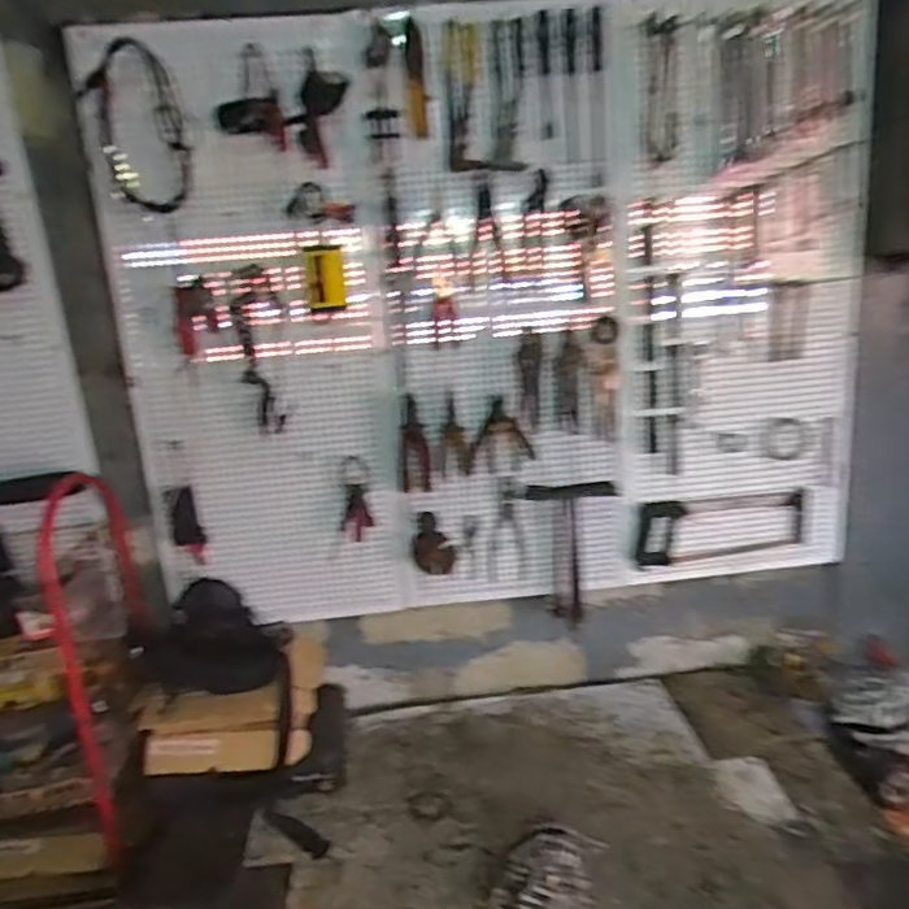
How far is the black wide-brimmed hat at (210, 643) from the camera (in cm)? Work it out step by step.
Edges: (143, 648), (280, 648)
True size parallel to the image plane ≈ 28.2 cm
Size in pixels = 280 - 143 = 137 px
Focal length ≈ 720 px
Depth = focal length * true size / size in pixels = 720 * 28.2 / 137 = 148.2 cm
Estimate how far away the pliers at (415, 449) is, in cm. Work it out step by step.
Edges: (409, 392), (409, 492)
True size parallel to the image plane ≈ 20.6 cm
Size in pixels = 492 - 392 = 100 px
Depth = focal length * true size / size in pixels = 720 * 20.6 / 100 = 148.3 cm
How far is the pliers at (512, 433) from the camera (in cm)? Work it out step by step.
Edges: (492, 396), (492, 470)
True size parallel to the image plane ≈ 15.5 cm
Size in pixels = 470 - 396 = 74 px
Depth = focal length * true size / size in pixels = 720 * 15.5 / 74 = 150.8 cm
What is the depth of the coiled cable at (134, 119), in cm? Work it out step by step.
Edges: (107, 44), (175, 211)
True size parallel to the image plane ≈ 31.5 cm
Size in pixels = sqrt((175 - 107)^2 + (211 - 44)^2) = 180 px
Depth = focal length * true size / size in pixels = 720 * 31.5 / 180 = 126.0 cm
